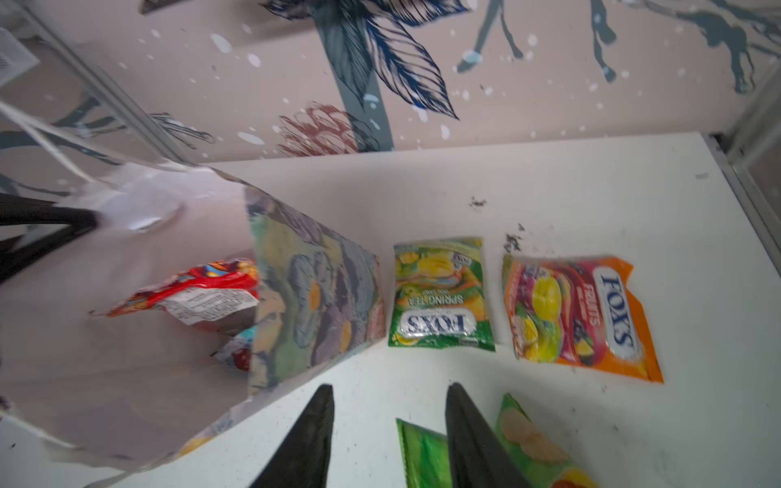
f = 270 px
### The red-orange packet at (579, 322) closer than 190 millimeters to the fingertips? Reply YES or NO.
NO.

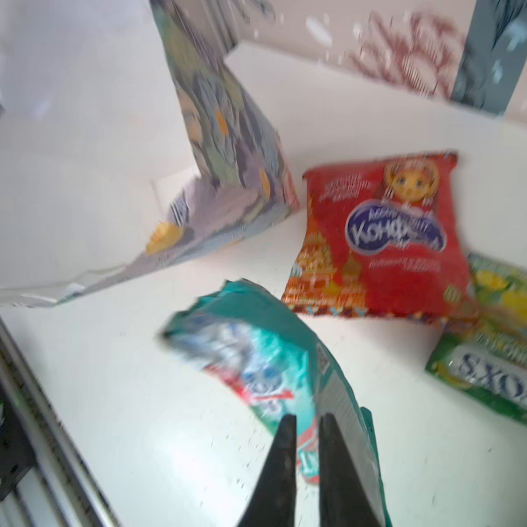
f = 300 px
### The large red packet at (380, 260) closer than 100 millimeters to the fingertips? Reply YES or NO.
NO.

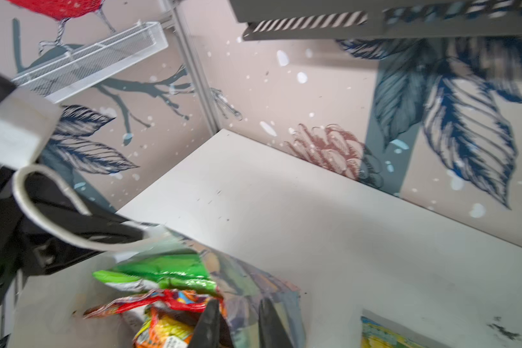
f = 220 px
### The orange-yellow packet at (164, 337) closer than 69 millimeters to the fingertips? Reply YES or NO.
NO.

